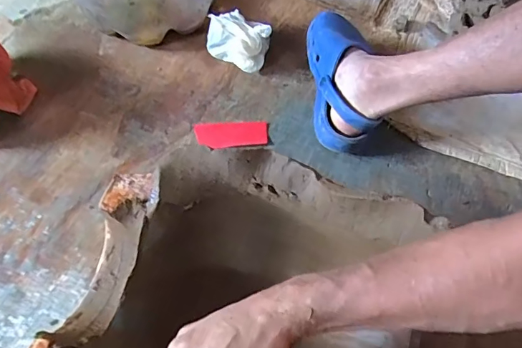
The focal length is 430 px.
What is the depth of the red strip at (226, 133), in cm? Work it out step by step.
Edges: (195, 136), (268, 133)
Physical size ≈ 11.5 cm
Size in pixels = √((268 − 195)² + (136 − 133)²) = 73 px
Distance = focal length × physical size ÷ size in pixels = 430 × 11.5 ÷ 73 = 67.7 cm
